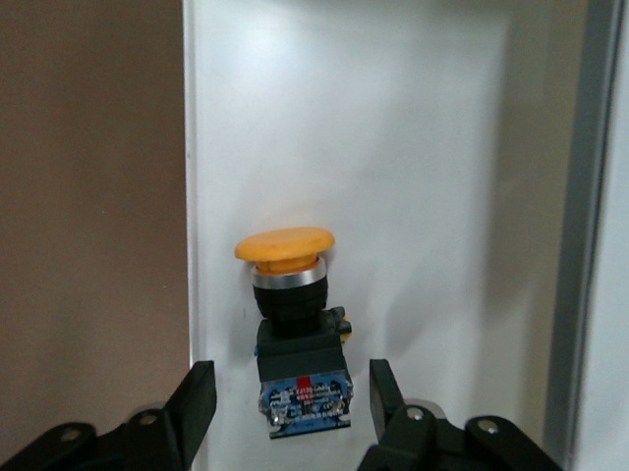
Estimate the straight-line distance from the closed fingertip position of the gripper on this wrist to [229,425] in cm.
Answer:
4.3

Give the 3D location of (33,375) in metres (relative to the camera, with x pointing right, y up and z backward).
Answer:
(-0.303, -0.149, -0.404)

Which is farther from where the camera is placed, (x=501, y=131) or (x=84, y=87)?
(x=84, y=87)

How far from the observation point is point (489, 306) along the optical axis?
0.574 ft

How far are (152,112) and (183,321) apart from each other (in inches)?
8.41

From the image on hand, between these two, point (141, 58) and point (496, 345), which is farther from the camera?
point (141, 58)

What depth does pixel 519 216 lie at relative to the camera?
6.64 inches

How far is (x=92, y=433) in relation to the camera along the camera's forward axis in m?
0.107

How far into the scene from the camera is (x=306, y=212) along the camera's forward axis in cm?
16.6

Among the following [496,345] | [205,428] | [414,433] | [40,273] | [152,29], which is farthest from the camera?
[40,273]

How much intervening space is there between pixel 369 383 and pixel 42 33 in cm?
42.1

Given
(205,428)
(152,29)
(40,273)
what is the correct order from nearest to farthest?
(205,428) < (152,29) < (40,273)

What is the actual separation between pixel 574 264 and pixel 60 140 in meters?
0.428

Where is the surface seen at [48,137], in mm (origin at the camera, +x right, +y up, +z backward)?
(-261, 97, -367)

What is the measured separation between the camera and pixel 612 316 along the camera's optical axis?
106mm

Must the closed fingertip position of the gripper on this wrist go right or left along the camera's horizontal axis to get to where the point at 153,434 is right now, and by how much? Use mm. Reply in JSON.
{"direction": "left", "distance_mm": 34}

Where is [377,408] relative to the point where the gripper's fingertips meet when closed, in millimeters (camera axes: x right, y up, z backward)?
(33, -4, 24)

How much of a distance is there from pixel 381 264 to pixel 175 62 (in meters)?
0.308

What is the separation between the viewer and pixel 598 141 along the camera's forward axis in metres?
0.098

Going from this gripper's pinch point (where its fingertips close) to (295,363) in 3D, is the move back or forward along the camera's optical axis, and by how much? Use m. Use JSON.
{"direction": "back", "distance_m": 0.018}

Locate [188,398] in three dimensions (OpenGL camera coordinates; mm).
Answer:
(-43, -54, -127)

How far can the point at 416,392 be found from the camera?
0.181 metres

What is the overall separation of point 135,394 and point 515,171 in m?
0.426

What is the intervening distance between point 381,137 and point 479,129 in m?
0.043

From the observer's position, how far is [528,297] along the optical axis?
17.3 centimetres

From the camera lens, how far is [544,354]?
0.176m

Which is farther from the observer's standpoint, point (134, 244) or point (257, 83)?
point (134, 244)
